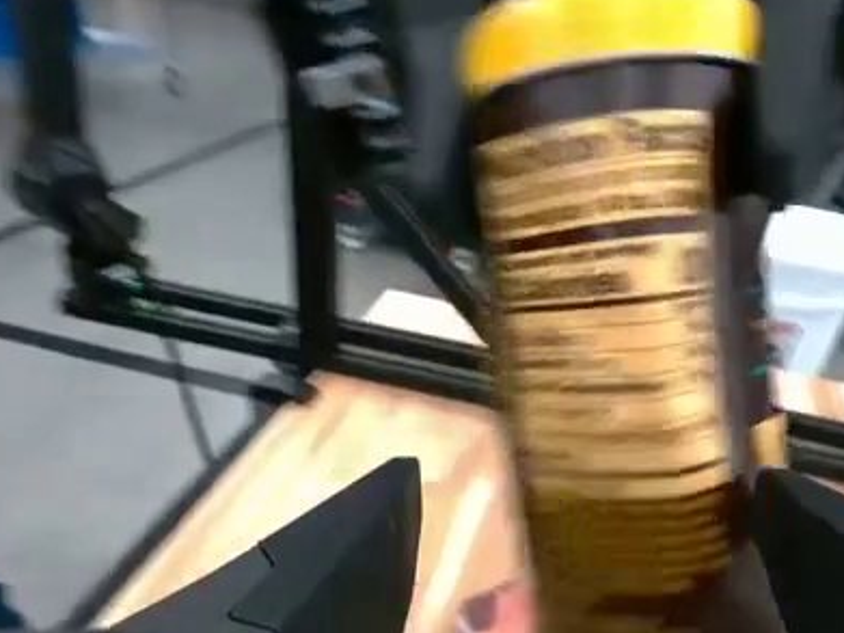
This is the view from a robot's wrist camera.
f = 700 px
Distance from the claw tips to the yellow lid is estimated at 71 mm.
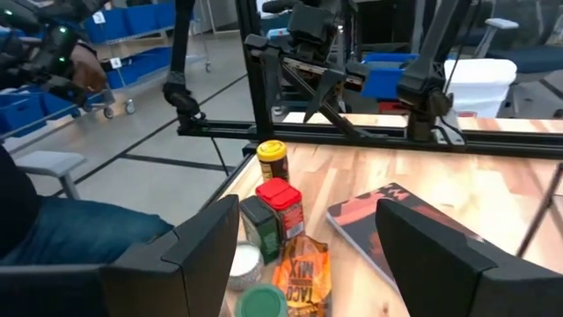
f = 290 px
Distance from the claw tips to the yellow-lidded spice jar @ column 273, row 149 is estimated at 355 mm.
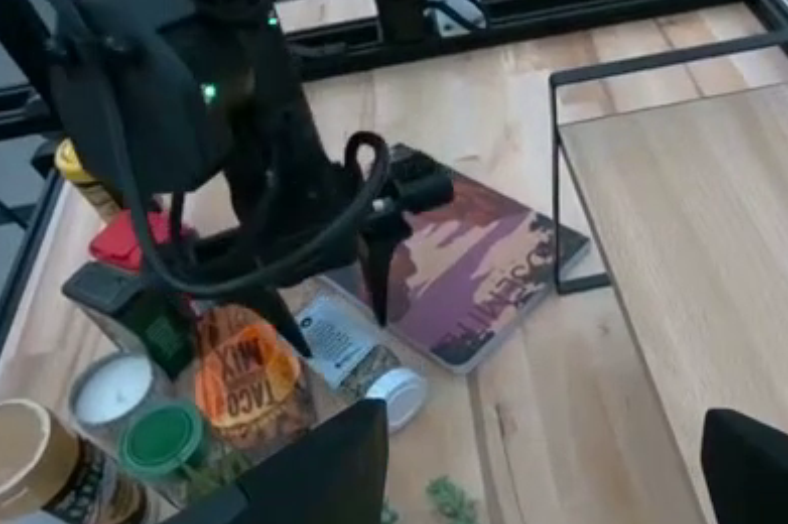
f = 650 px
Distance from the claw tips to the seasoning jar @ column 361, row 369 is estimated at 344 mm.
